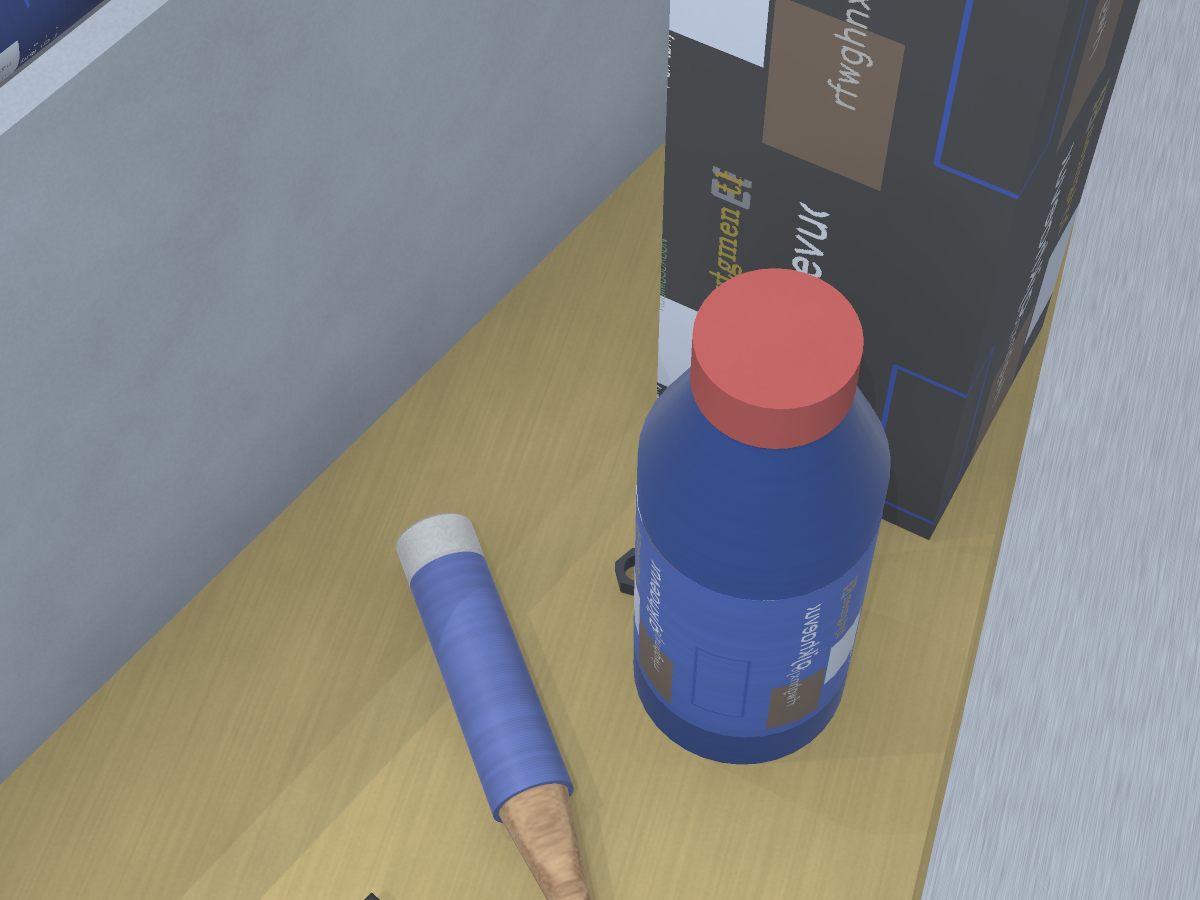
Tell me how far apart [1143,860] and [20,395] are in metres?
0.97

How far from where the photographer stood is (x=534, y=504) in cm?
51.0

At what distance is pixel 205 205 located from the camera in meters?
0.41

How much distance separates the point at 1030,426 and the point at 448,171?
96.6cm

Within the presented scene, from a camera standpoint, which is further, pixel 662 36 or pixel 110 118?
pixel 662 36

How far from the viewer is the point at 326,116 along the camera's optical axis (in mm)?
427

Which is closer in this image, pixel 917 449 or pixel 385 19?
pixel 385 19

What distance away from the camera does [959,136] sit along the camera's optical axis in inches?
15.31

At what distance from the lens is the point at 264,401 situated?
1.549 ft

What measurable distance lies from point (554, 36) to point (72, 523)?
0.15m

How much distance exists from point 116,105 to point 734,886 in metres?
0.21

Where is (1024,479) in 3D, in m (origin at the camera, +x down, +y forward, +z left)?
(0.019, 1.373, -0.272)

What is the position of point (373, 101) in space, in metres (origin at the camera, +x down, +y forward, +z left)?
(-0.071, 0.438, 0.046)

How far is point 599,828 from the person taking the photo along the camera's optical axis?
0.47 meters

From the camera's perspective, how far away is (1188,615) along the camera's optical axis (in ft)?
4.33

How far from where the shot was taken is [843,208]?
42.2cm
